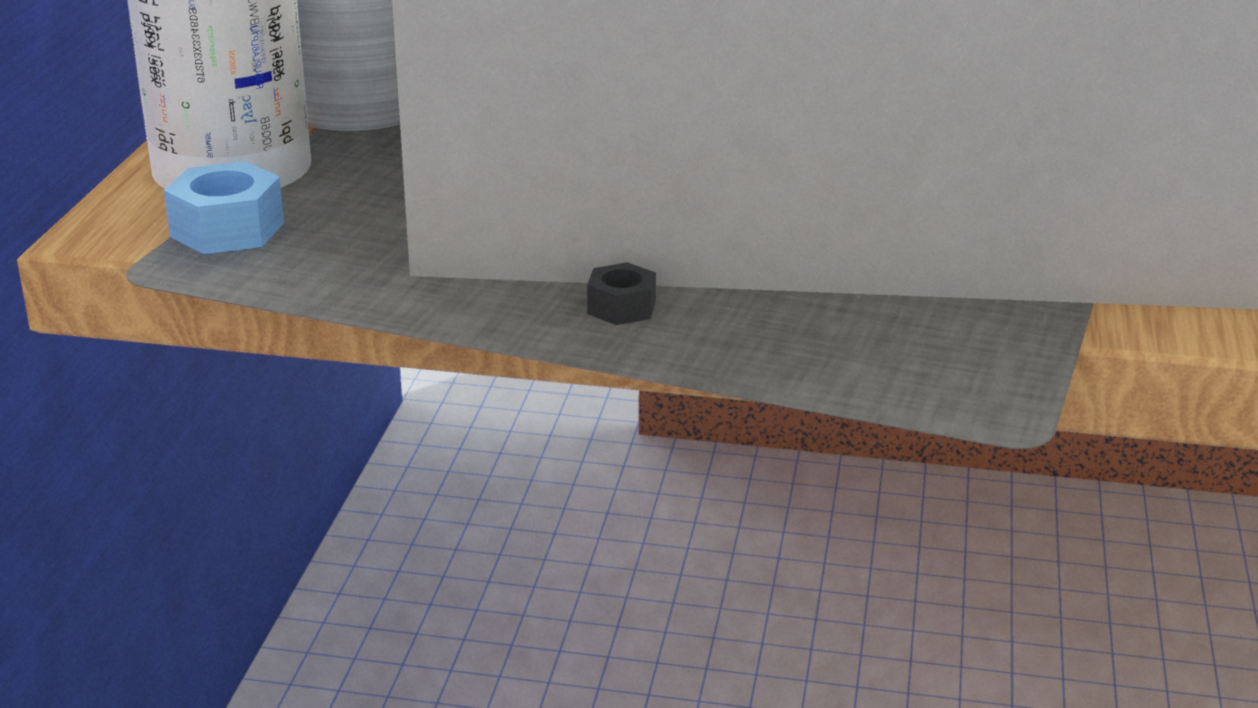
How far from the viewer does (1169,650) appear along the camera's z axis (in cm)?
166.9

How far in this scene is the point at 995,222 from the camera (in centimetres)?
53.6

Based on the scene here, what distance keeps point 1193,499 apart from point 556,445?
2.242 ft

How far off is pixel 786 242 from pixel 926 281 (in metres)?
0.045

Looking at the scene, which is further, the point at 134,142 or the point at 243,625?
the point at 243,625

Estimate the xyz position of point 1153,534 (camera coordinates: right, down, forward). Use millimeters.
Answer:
(537, 184, 1832)

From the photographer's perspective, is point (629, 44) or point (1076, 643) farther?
point (1076, 643)

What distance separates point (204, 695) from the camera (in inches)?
60.69

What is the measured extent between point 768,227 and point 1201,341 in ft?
0.432

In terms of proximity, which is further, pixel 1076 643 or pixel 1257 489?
pixel 1257 489

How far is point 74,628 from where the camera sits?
1.284 meters

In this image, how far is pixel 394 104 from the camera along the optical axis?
2.176 ft

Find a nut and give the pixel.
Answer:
[224,207]

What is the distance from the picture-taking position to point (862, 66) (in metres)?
0.515

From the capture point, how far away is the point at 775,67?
0.518 meters

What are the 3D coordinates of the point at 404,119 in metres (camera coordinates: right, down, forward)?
(-0.067, -0.070, 0.535)

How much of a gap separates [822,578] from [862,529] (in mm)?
96

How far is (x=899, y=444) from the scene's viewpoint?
1942 mm
